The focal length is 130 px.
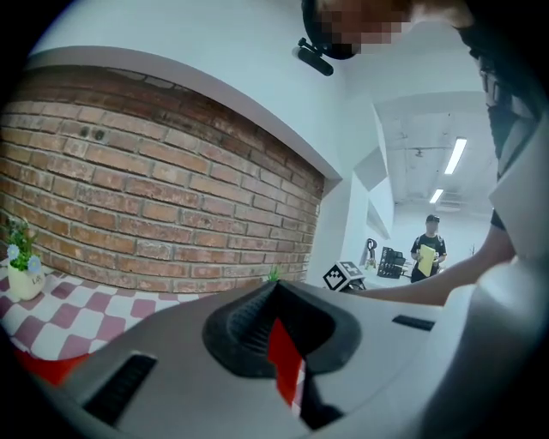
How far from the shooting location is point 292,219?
2.177 feet

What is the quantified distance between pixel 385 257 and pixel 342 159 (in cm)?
107.9

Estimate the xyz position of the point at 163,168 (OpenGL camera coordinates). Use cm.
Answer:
(-33.5, 15.2, -30.4)

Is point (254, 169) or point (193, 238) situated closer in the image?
point (193, 238)

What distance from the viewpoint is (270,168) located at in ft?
1.802

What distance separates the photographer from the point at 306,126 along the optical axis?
0.475 metres

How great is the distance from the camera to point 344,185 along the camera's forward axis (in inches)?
27.97

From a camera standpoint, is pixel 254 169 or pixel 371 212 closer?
pixel 254 169

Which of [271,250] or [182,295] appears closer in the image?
[182,295]

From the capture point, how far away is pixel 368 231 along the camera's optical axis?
5.868 ft

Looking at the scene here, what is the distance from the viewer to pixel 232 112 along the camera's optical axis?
406mm

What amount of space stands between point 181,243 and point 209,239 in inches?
3.73

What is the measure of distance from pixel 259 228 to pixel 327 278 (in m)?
0.333

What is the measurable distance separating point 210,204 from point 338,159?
2.318 ft

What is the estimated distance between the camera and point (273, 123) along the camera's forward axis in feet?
1.347

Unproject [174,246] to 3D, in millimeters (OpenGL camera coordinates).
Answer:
(-317, -87, -346)

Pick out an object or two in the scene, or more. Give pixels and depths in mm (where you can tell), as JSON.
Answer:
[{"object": "person", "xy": [432, 241]}, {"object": "brick wall", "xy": [155, 198], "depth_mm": 301}]

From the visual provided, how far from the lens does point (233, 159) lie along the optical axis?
444 millimetres
